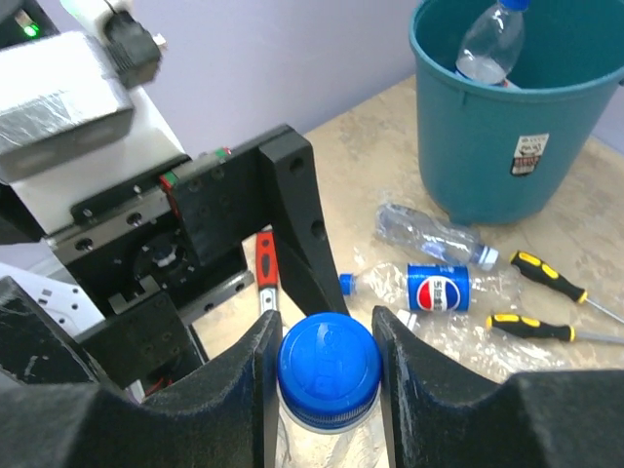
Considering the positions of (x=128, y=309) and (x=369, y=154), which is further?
(x=369, y=154)

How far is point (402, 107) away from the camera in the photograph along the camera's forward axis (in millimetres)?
811

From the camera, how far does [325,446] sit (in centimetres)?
50.2

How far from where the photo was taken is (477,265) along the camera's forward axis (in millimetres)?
568

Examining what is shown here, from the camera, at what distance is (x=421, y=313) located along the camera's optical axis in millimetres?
546

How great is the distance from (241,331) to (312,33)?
491mm

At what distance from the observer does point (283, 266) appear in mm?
227

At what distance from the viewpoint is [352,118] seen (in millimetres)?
816

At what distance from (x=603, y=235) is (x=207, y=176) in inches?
24.61

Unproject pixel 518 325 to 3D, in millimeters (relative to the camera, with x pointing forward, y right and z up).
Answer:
(515, 256, -113)

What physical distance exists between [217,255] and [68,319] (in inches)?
13.14

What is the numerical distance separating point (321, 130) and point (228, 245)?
0.643 meters

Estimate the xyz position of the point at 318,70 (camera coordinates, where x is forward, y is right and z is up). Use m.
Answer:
(0.760, 0.012, 0.292)

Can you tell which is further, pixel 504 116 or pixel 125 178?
pixel 504 116

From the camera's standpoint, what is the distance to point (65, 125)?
0.387ft

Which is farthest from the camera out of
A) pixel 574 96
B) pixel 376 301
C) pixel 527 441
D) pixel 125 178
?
pixel 376 301

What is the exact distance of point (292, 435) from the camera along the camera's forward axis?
1.686ft

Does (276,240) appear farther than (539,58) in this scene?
No

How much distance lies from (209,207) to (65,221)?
5.5 centimetres

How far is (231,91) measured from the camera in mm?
700

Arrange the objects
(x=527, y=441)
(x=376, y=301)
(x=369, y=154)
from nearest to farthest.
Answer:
(x=527, y=441) → (x=376, y=301) → (x=369, y=154)

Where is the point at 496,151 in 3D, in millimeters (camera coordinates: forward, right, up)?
(478, 211, 94)

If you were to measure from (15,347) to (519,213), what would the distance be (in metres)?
0.587
